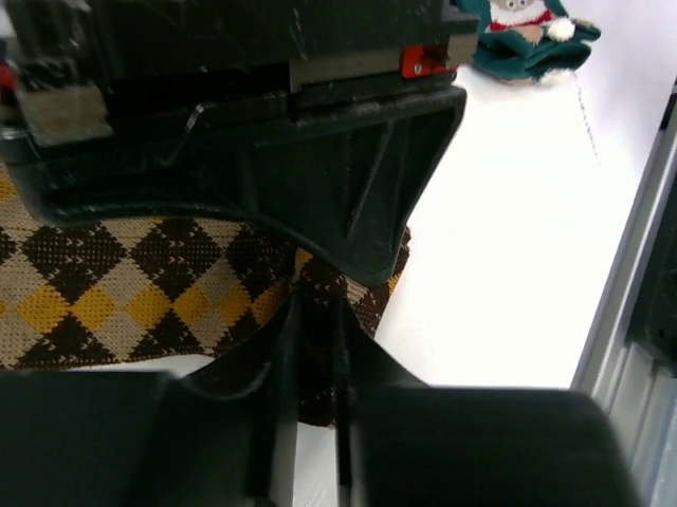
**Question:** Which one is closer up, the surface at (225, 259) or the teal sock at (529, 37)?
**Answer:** The surface at (225, 259) is closer to the camera.

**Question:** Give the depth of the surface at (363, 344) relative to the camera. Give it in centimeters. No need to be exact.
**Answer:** About 10 centimeters from the camera.

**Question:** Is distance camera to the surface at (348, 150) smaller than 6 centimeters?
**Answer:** No

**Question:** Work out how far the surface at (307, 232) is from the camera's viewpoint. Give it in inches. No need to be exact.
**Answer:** The depth is 4 inches.

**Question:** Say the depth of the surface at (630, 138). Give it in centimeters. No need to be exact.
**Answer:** It's about 28 centimeters away.

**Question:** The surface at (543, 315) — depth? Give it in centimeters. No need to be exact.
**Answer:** Somewhere near 23 centimeters.

